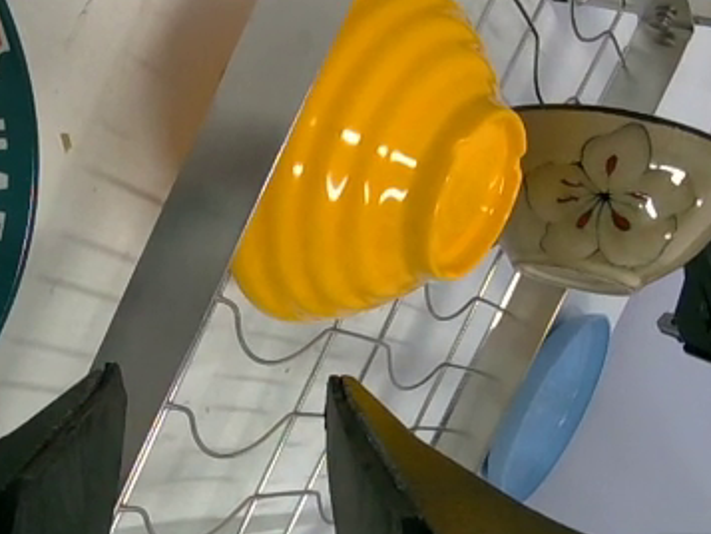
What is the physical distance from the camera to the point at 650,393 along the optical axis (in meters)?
0.926

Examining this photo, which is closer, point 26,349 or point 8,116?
point 8,116

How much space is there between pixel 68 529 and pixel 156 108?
0.610 feet

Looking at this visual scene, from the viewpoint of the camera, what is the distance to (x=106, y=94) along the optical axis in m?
0.243

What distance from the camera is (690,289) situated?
41.2 cm

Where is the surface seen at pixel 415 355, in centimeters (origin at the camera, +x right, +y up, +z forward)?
(3.7, -5.7, 51.1)

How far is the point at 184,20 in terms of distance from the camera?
0.848 ft

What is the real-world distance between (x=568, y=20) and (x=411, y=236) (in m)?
0.315

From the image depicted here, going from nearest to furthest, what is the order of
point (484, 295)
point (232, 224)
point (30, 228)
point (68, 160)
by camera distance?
point (232, 224), point (30, 228), point (68, 160), point (484, 295)

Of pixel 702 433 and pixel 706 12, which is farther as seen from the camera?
pixel 702 433

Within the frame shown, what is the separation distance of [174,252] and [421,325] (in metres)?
0.335

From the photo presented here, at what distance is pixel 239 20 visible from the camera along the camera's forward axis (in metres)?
0.279

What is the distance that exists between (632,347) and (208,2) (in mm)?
793

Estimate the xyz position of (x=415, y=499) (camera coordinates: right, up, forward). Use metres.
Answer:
(0.006, -0.026, 0.087)

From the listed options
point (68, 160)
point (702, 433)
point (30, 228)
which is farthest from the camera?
point (702, 433)

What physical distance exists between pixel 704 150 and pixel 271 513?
0.930ft

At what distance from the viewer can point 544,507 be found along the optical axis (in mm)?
948

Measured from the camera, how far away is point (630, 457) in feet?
3.022

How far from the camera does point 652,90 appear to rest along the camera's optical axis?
467 mm

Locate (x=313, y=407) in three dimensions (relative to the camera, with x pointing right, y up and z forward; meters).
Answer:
(-0.024, -0.077, 0.429)

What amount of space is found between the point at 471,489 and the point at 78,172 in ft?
0.634

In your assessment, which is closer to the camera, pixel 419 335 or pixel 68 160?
pixel 68 160

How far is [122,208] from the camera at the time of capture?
10.46 inches
